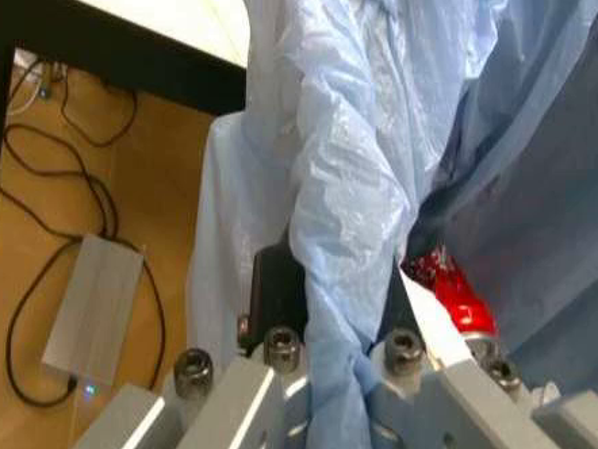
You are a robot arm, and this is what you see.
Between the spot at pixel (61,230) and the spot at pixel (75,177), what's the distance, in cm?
12.8 cm
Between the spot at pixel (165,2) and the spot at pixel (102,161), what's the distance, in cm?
97.9 cm
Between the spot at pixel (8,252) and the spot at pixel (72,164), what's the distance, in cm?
24.3 cm
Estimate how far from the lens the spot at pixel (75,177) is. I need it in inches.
42.2 in
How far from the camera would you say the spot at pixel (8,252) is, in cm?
91.0 cm
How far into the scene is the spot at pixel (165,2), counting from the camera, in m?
0.259 m
